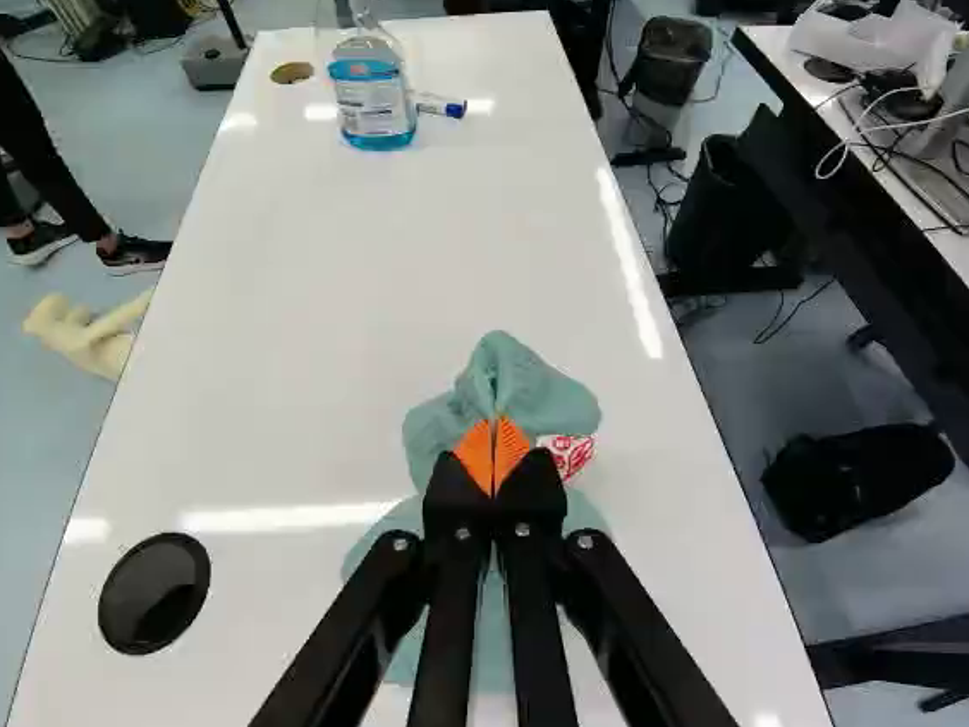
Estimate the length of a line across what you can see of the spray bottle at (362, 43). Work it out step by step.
Actual size: about 9.3 cm
Edges: (321, 55), (390, 35)
Size in the image = sqrt((390 - 321)^2 + (55 - 35)^2) = 72 px
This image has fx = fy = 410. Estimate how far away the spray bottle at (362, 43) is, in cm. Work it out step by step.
Distance = focal length * actual size / size in the image = 410 * 9.3 / 72 = 53.0 cm
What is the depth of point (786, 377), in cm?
129.4
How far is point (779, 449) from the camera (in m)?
1.177
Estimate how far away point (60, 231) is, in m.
1.628
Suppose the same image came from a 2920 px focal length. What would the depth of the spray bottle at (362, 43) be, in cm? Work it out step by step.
Distance = focal length * actual size / size in the image = 2920 * 9.3 / 72 = 377.2 cm
